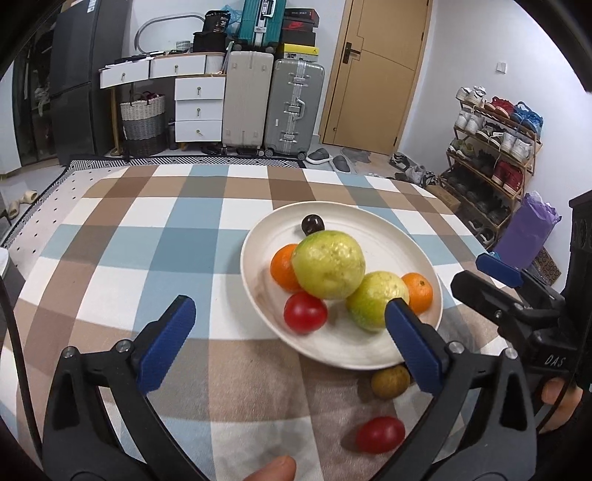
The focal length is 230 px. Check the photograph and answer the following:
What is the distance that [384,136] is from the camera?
245.2 centimetres

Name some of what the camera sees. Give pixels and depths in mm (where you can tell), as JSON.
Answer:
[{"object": "dark plum", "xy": [313, 224], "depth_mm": 240}, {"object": "cream plate", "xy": [370, 229], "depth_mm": 271}, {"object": "large green guava", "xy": [328, 265], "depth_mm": 142}, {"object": "red tomato", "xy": [381, 435]}, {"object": "shoe rack", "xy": [492, 148]}]

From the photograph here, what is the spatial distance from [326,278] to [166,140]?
77.22 inches

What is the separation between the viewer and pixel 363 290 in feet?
0.506

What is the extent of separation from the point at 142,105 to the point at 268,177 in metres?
1.600

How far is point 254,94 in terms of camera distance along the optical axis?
1.417 meters

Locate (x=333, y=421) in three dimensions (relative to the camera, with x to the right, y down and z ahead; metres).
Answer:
(0.029, 0.128, 0.113)

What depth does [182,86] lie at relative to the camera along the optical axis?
125.7 cm

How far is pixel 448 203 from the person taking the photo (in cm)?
129.6

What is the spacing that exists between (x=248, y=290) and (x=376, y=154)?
8.949ft

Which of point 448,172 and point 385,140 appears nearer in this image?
point 448,172

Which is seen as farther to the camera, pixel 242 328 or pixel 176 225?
pixel 176 225

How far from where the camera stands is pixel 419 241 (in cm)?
29.6

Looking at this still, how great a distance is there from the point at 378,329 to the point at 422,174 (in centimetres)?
213.9

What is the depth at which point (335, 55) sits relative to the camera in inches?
69.23

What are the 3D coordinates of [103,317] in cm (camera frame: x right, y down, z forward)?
(-15.9, 7.2, 13.4)

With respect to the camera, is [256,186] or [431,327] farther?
[256,186]

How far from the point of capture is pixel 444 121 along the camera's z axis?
1.773 meters
